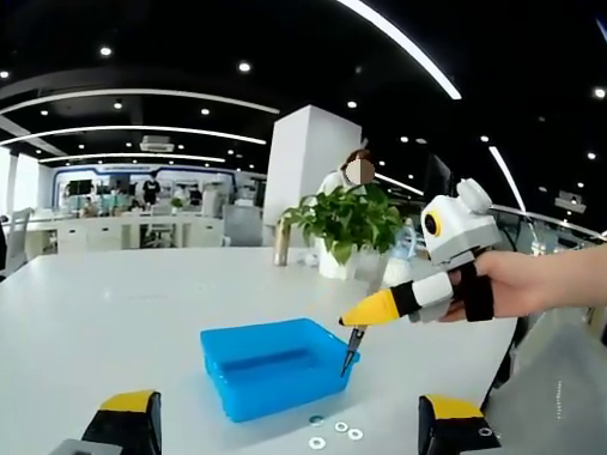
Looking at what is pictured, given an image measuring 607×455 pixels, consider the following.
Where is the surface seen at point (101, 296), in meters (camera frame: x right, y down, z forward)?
(-0.462, 0.133, 0.424)

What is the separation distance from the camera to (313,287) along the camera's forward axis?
699mm

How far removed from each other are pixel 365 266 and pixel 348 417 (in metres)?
0.930

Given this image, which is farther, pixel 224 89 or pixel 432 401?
pixel 224 89

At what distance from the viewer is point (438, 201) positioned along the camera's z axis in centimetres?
23.3

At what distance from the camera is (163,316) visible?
15.71 inches

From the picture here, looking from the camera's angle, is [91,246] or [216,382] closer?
[216,382]

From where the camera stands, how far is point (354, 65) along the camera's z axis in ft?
7.319

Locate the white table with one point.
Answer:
(76, 323)

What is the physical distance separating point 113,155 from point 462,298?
6.022 meters

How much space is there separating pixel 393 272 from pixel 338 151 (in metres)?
2.729

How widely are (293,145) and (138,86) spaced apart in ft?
7.791

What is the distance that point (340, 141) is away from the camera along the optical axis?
327.3 centimetres

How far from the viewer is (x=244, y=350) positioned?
1.005ft

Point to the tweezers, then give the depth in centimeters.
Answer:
(350, 349), 20.6 centimeters

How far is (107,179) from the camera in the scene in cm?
405.7

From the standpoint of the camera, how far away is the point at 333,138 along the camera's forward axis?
10.554 ft

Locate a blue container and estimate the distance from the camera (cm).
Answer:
(275,366), 30.3 cm

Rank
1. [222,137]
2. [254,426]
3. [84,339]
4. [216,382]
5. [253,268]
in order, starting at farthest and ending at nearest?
[222,137] > [253,268] > [84,339] > [216,382] > [254,426]

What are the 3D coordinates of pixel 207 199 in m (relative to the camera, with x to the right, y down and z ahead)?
(-1.295, -0.419, 3.283)
